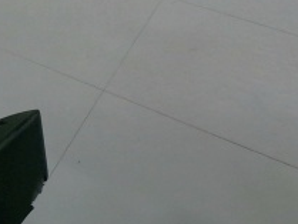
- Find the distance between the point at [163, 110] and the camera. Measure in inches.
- Roughly 7.7 in.
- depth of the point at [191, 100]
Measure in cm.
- Roughly 19.7 cm.
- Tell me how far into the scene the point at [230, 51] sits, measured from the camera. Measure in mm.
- Roughly 210 mm.
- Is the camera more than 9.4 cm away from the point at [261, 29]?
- Yep.
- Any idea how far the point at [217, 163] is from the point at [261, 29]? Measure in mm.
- Roughly 105 mm.
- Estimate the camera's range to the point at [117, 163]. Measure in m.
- Roughly 0.184 m.
